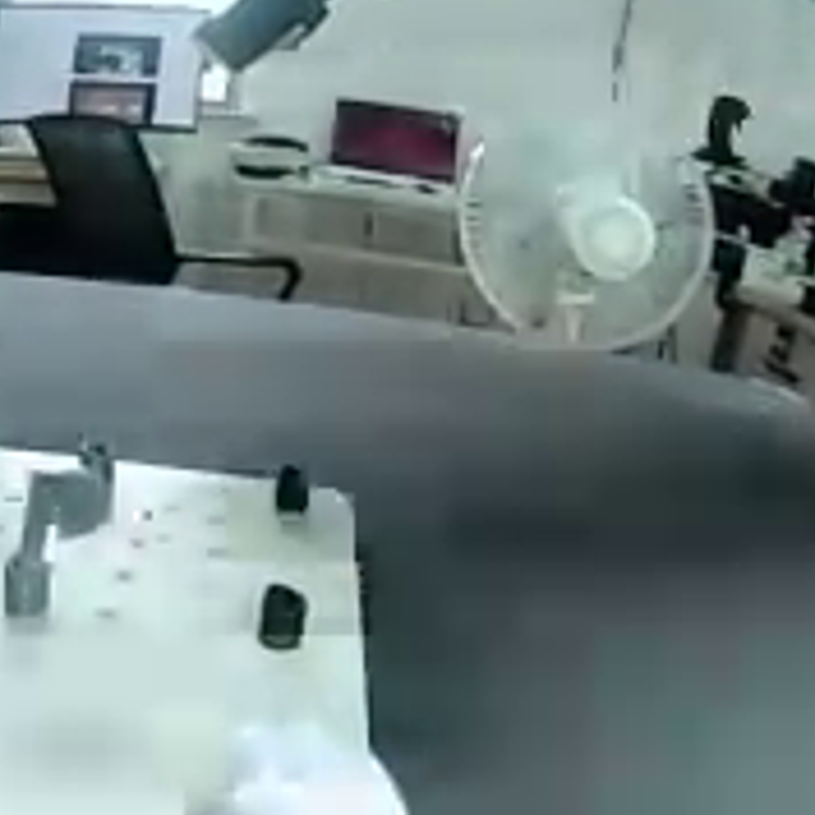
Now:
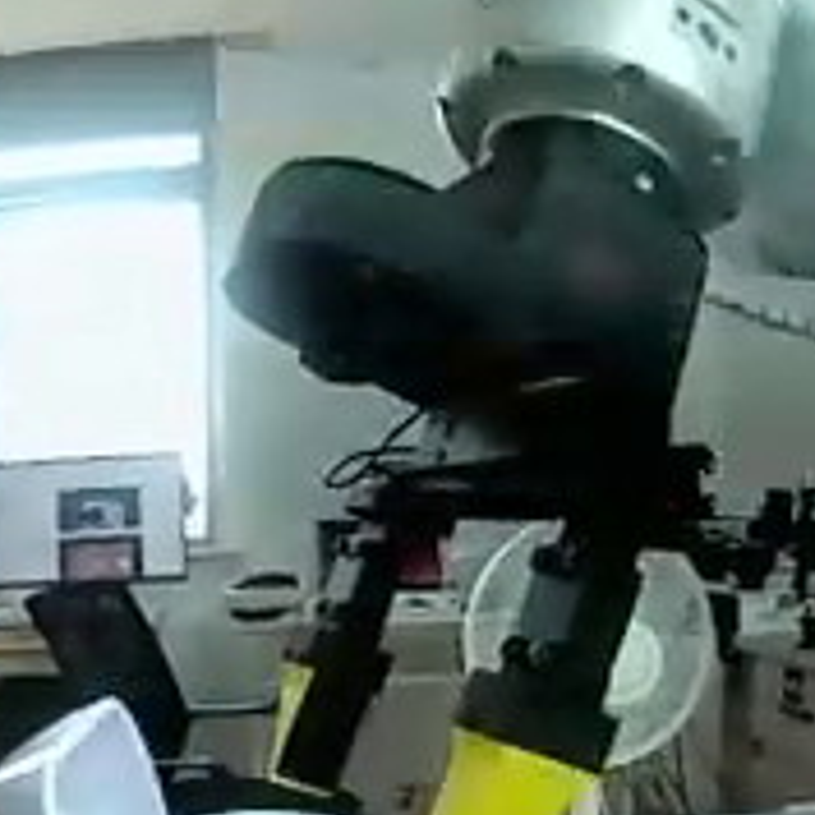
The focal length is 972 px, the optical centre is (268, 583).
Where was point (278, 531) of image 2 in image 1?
[295, 102]
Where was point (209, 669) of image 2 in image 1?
[205, 220]
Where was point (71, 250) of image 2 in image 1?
out of view
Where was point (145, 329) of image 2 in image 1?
out of view
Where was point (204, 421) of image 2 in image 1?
out of view
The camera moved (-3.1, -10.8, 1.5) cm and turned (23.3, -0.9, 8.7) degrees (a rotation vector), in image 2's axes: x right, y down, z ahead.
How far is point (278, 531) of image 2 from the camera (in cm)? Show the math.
In image 1: (295, 102)
Lens distortion: too large to triangulate
Depth ≈ 288.7 cm
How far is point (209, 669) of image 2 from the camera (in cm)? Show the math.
In image 1: (205, 220)
Lens distortion: too large to triangulate
Depth ≈ 249.3 cm
